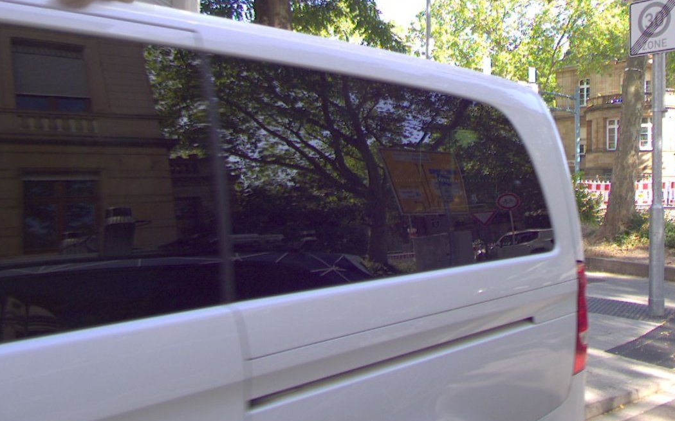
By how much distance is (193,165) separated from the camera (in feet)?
4.46

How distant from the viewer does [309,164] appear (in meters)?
1.49

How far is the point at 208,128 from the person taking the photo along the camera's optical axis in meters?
1.50

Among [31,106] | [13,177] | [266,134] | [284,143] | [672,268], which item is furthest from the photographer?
[672,268]

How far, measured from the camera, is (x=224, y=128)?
1421 millimetres

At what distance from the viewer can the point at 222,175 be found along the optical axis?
1374 mm

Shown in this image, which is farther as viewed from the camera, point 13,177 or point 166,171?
point 166,171

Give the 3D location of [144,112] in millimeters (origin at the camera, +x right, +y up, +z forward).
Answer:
(-385, 192, 1331)

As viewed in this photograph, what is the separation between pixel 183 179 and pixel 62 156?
0.21 meters

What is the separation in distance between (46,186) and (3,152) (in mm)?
89

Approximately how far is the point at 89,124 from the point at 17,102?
130 millimetres

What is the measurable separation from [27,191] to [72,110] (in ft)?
0.55

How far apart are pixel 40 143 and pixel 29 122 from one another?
0.05m

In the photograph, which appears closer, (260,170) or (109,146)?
(109,146)

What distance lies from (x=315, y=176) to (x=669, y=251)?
9.44 m

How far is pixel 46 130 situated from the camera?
1.17 meters

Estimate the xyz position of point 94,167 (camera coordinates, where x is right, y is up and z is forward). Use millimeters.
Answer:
(-447, 80, 1244)

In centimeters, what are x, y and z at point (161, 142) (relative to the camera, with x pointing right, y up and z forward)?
(-35, 13, 132)

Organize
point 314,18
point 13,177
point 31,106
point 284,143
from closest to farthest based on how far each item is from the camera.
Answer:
point 13,177 < point 31,106 < point 314,18 < point 284,143

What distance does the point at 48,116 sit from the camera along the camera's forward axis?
1.23 m

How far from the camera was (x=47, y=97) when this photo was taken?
1.21 m

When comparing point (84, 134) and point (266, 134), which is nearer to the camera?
point (84, 134)

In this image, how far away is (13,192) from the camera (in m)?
1.20
